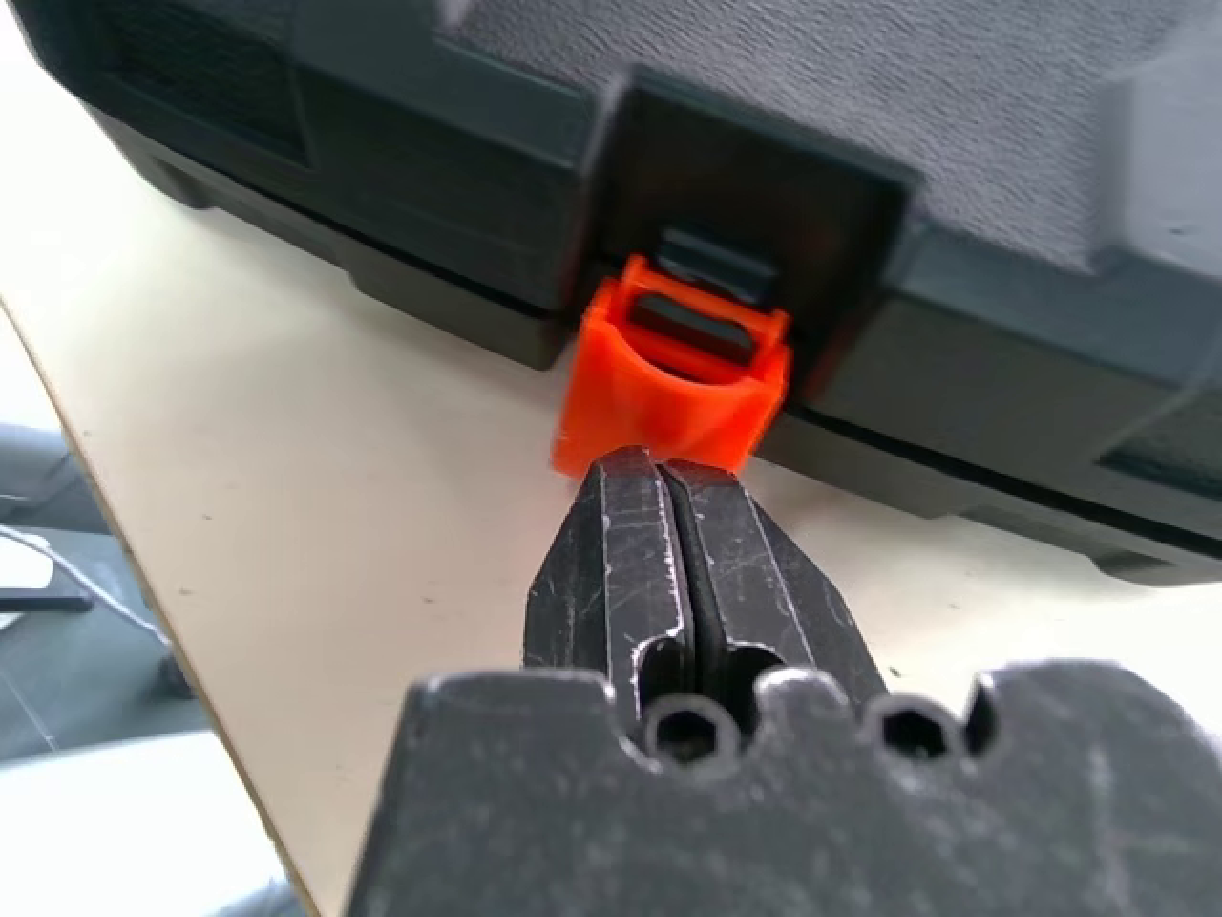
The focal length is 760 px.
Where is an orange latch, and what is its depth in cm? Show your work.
Position in the image: (673, 373)
Opposite edges: (576, 359), (780, 406)
Size in pixels = √((780 - 576)² + (406 - 359)²) = 209 px
Physical size ≈ 2.6 cm
Depth = focal length · physical size / size in pixels = 760 · 2.6 / 209 = 9.5 cm
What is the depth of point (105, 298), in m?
0.138
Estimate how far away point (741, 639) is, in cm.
6.1
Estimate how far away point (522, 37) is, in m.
0.079
